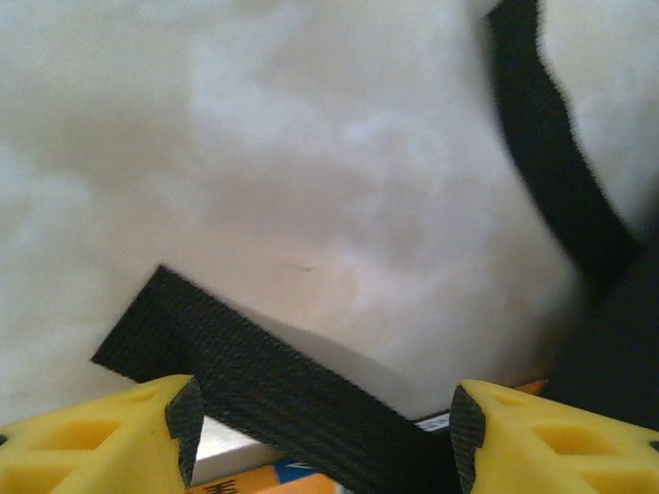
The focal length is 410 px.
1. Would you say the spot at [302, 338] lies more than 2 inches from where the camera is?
Yes.
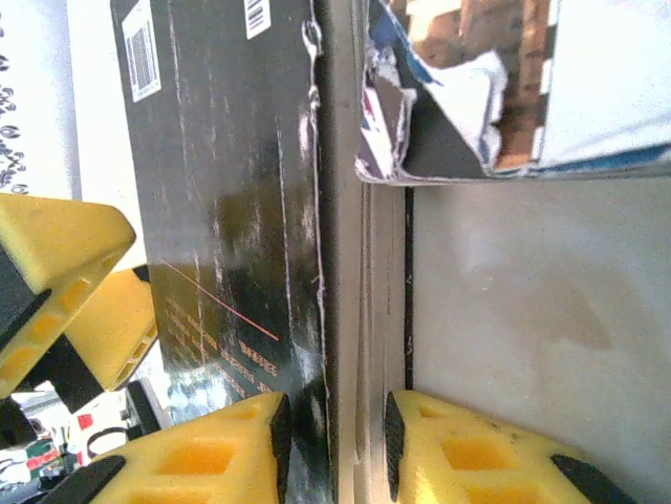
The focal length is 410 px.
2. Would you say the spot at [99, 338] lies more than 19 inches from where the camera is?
No.
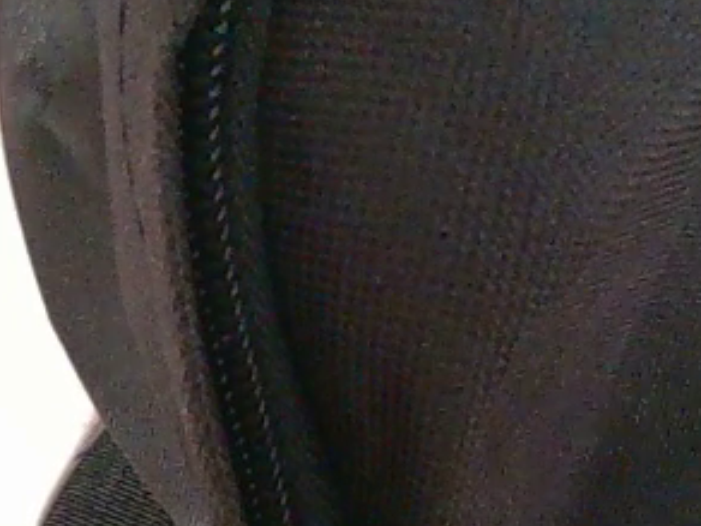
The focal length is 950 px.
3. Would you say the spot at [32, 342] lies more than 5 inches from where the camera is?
Yes.
